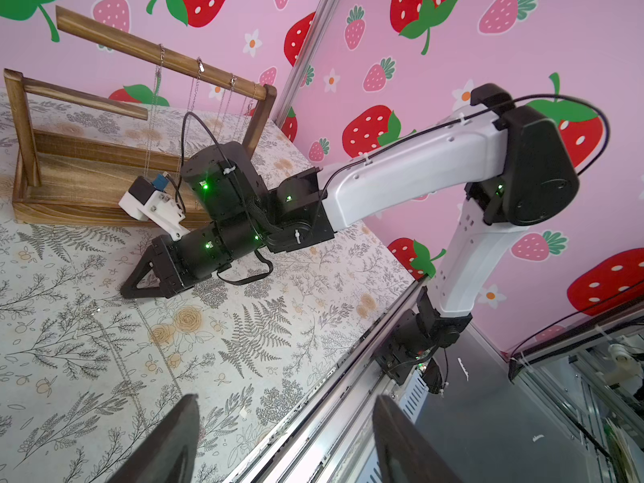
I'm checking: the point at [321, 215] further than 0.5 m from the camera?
No.
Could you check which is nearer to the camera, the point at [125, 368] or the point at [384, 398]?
point at [384, 398]
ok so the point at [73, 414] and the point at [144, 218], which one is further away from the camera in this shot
point at [144, 218]
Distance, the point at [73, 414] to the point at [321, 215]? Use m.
0.320
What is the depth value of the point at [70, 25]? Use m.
0.232
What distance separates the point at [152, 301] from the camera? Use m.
0.350
